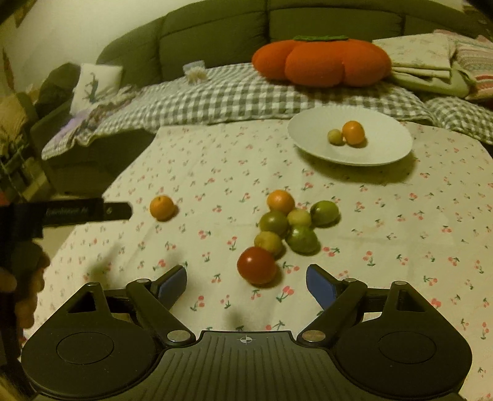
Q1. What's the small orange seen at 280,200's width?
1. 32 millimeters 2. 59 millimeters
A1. 1. 32 millimeters

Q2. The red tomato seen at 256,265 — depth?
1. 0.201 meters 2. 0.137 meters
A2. 1. 0.201 meters

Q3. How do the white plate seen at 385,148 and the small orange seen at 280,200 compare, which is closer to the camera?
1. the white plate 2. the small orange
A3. 2. the small orange

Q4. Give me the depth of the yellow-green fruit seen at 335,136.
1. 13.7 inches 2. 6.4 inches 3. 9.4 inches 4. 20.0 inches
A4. 1. 13.7 inches

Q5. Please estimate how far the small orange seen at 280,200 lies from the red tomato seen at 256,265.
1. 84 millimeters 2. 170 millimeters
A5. 1. 84 millimeters

